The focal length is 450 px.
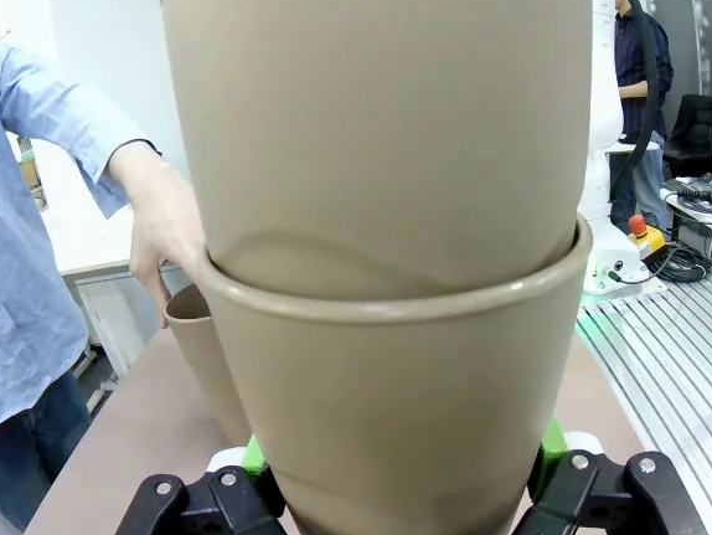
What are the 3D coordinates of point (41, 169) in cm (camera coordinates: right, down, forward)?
(-140.1, -43.6, 163.3)

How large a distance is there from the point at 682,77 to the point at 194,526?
3.92 metres

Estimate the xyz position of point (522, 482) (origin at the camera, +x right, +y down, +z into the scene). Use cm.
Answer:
(3.9, 5.1, 9.3)

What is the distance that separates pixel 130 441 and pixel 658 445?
25.63 inches

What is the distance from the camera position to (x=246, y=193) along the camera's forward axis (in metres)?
0.07

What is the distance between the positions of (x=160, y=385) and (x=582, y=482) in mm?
559

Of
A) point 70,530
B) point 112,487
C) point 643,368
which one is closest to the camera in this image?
point 70,530

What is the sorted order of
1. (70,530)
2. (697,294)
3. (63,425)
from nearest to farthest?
(70,530) < (63,425) < (697,294)

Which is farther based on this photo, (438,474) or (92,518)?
(92,518)

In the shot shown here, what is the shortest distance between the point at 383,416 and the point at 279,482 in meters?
0.04

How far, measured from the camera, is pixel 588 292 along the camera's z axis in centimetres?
81.0

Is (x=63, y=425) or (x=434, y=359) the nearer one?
(x=434, y=359)

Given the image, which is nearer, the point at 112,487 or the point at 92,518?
the point at 92,518

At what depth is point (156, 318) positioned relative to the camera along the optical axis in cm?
210.4

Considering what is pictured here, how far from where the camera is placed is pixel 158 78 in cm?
236.3

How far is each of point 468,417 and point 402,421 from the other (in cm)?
1.2

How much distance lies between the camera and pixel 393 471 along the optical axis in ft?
0.26

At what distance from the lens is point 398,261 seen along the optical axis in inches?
2.51

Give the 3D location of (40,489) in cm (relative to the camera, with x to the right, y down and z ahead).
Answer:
(-56.5, 39.6, 59.3)

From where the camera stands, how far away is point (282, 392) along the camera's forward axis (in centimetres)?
7.7

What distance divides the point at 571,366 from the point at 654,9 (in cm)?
388.9

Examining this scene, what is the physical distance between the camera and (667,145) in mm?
2312

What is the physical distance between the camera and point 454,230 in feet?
0.20
